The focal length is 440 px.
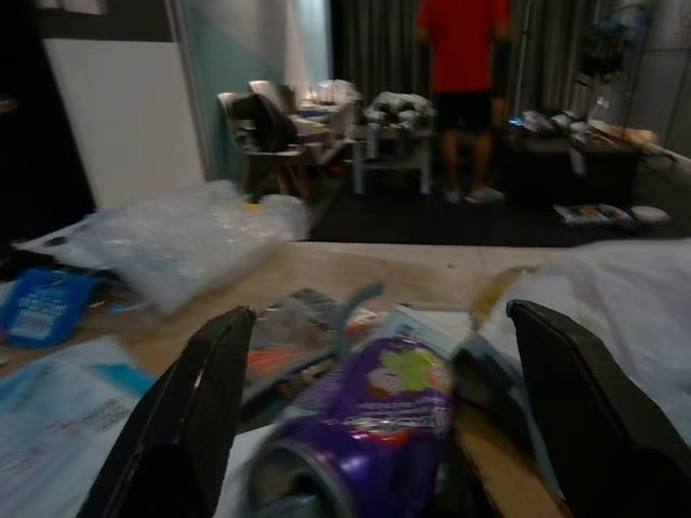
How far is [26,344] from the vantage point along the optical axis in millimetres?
378

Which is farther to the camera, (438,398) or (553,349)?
(438,398)

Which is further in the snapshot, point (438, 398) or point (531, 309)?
point (438, 398)

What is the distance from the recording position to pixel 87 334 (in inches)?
15.12

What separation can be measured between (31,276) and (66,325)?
0.211ft

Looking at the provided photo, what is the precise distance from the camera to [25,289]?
39.9cm

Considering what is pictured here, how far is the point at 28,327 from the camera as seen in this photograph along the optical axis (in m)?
0.38

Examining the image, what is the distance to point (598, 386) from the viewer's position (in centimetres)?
7.4

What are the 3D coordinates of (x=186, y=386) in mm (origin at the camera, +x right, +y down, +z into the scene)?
(-27, 22, 76)

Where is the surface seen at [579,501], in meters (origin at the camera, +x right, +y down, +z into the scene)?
(0.041, 0.043, 0.077)

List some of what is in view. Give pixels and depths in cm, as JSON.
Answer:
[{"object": "crushed purple drink can", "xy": [363, 426], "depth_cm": 19.3}]

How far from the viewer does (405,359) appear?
235 millimetres

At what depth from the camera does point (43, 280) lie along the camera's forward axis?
405 mm

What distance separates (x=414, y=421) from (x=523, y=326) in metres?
0.11

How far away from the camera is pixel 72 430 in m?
0.23

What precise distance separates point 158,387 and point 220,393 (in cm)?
1.2
